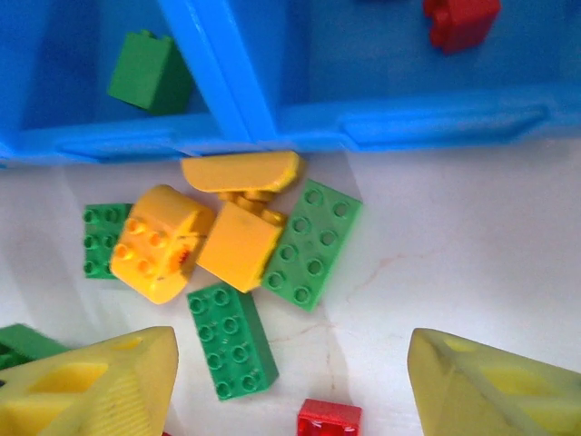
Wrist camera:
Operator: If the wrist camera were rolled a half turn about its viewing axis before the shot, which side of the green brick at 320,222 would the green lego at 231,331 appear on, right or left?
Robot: right
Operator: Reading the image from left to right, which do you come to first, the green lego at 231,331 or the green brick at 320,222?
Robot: the green lego
